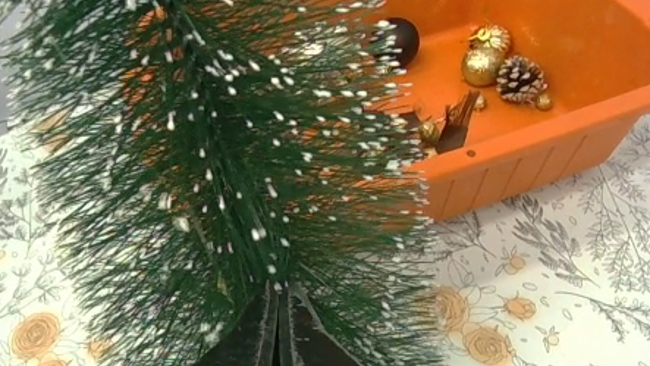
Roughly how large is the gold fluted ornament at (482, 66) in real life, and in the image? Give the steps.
Real size ≈ 3.5 cm
Edge pixels: (482, 47), (482, 85)
Size in pixels = 85 - 47 = 38 px
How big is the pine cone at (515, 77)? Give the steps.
Real size ≈ 4.1 cm
Edge pixels: (503, 64), (536, 98)
Size in pixels = √((536 - 503)² + (98 - 64)²) = 47 px
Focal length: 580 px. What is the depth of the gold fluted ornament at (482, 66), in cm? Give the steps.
Distance from the camera = focal length × real size / size in pixels = 580 × 3.5 / 38 = 53.4 cm
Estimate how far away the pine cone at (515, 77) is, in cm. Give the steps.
Distance from the camera = focal length × real size / size in pixels = 580 × 4.1 / 47 = 50.6 cm
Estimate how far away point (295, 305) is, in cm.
12.3
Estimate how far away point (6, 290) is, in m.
0.468
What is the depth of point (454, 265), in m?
0.430
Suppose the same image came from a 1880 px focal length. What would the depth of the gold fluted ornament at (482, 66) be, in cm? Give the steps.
Distance from the camera = focal length × real size / size in pixels = 1880 × 3.5 / 38 = 173.2 cm
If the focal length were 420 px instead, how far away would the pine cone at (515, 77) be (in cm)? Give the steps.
Distance from the camera = focal length × real size / size in pixels = 420 × 4.1 / 47 = 36.6 cm
